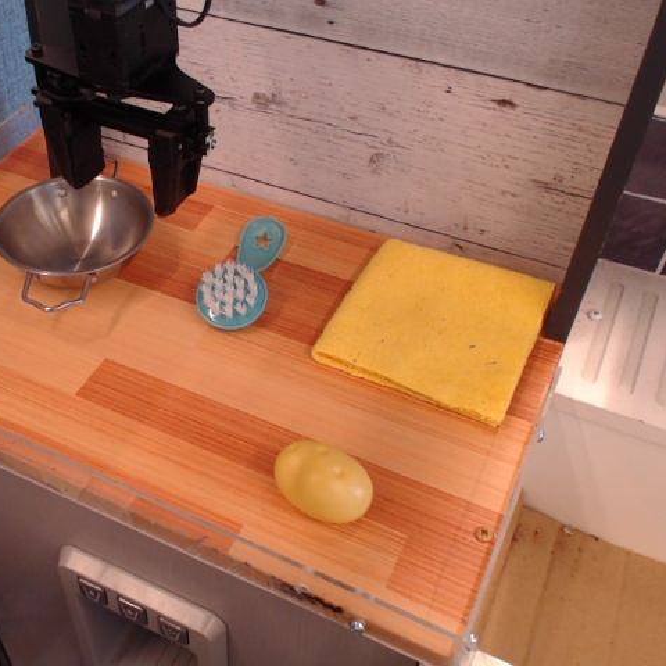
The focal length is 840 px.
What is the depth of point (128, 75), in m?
0.38
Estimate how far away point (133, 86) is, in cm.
38.6
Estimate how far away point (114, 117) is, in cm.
40.7
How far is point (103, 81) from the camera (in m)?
0.39
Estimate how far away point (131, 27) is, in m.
0.37
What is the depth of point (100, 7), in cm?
36.2
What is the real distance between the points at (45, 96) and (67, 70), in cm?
2.0
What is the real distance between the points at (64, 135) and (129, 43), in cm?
6.8
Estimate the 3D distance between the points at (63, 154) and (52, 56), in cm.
4.8
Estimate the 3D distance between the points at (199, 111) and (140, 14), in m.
0.05
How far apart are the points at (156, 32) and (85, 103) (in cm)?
5.0
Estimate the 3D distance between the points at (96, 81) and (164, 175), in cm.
5.3
